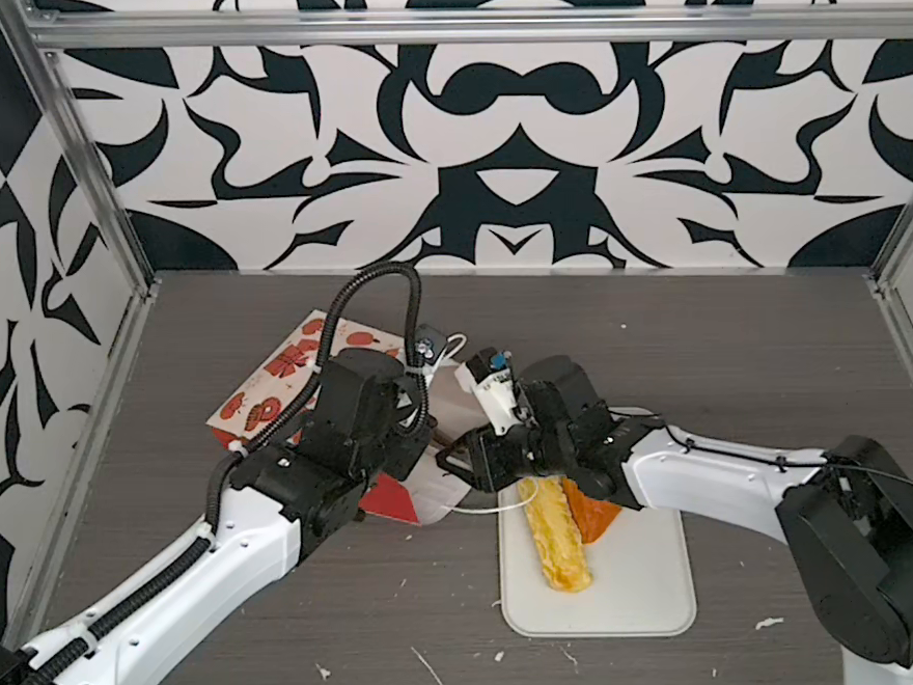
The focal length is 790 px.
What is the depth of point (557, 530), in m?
0.92
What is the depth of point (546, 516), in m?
0.93
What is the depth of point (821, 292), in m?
1.24
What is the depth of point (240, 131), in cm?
108.1
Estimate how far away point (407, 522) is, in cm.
88.1
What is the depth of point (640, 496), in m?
0.69
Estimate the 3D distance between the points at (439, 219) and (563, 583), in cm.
58.0
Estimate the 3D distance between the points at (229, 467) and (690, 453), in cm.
36.5
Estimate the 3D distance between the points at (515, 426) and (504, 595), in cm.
20.2
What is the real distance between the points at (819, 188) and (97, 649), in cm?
109.8
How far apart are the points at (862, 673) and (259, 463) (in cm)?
47.2
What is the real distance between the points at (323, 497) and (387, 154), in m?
0.66
